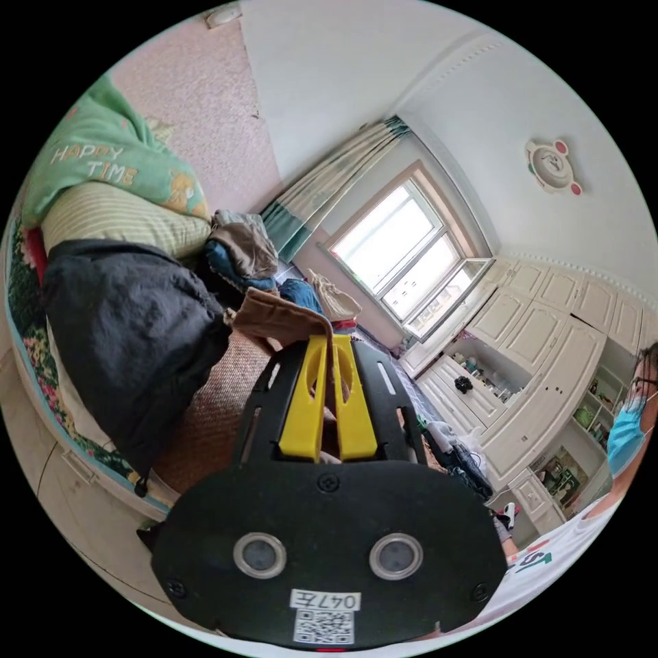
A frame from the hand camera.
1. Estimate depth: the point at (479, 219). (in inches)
~112.1 inches
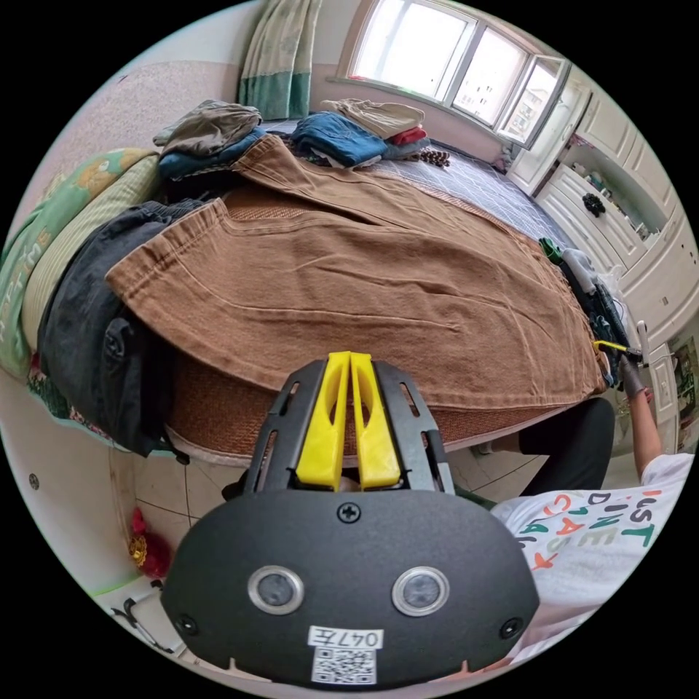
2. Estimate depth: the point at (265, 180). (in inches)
~15.6 inches
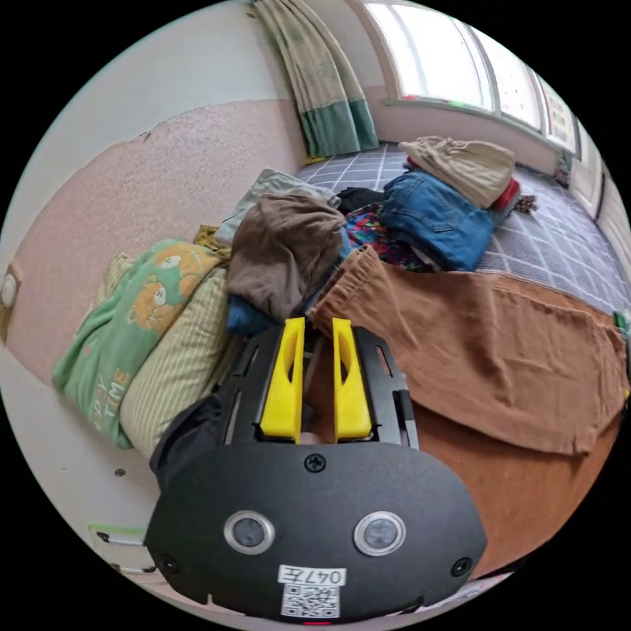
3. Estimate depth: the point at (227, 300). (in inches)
~19.5 inches
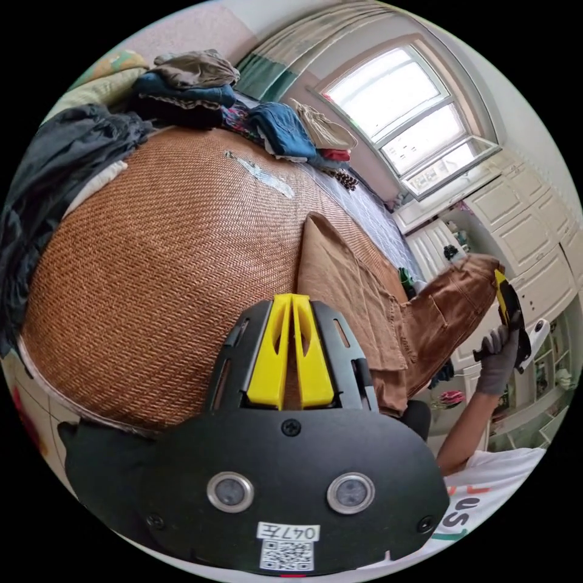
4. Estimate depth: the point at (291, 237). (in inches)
~15.0 inches
